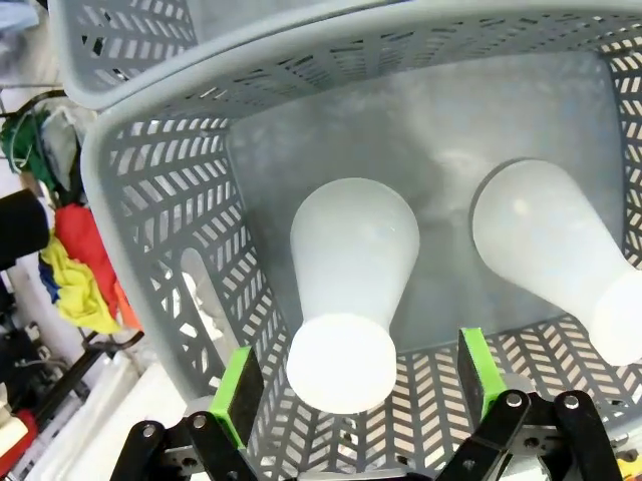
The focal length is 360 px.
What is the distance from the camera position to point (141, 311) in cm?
14.1

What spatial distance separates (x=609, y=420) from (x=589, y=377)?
0.042 metres

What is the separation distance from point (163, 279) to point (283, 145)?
0.121 m

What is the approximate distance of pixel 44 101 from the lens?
1036mm

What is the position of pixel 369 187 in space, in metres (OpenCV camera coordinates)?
(0.029, -0.036, 0.224)

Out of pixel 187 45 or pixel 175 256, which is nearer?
pixel 175 256

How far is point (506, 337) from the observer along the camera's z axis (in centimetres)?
25.5

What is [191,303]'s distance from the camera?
0.565 feet

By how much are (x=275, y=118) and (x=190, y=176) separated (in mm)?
72

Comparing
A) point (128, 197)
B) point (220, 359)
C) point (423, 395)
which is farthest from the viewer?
point (423, 395)

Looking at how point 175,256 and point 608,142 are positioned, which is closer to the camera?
point 175,256

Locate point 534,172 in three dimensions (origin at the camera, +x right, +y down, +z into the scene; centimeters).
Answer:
(12.9, -4.5, 19.6)

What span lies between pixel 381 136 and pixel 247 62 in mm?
134

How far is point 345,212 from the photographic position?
0.200m

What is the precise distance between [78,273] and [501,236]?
1.306m

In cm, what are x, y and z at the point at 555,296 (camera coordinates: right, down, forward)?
(11.1, 2.4, 14.9)

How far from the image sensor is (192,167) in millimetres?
191

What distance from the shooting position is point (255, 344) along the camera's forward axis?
226mm

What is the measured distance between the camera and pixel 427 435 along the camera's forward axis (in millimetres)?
197

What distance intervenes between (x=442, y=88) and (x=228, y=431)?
0.215m

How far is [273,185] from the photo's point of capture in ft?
0.792

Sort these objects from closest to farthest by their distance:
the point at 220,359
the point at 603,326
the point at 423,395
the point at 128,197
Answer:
the point at 603,326, the point at 128,197, the point at 220,359, the point at 423,395

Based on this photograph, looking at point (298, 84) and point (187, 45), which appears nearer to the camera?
point (298, 84)
